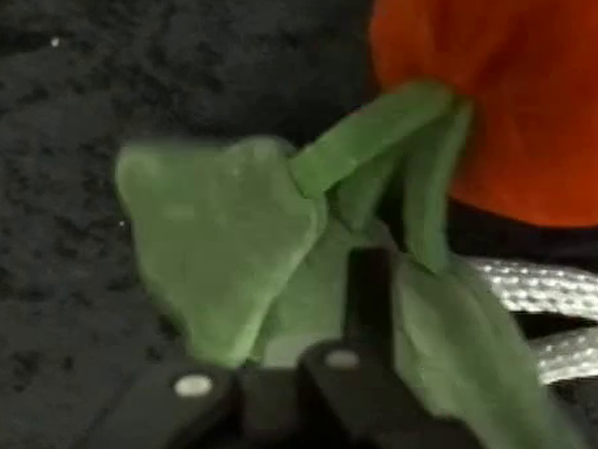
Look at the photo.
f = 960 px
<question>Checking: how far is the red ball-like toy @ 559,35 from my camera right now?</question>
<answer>The red ball-like toy @ 559,35 sits about 6.4 inches away.</answer>
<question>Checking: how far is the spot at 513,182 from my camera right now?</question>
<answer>The spot at 513,182 sits about 7.0 inches away.</answer>
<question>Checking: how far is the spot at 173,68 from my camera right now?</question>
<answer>The spot at 173,68 sits about 10.5 inches away.</answer>
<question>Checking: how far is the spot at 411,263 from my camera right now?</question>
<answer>The spot at 411,263 sits about 7.2 inches away.</answer>
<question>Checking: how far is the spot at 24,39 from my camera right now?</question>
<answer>The spot at 24,39 sits about 10.5 inches away.</answer>
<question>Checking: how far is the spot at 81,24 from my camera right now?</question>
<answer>The spot at 81,24 sits about 10.4 inches away.</answer>
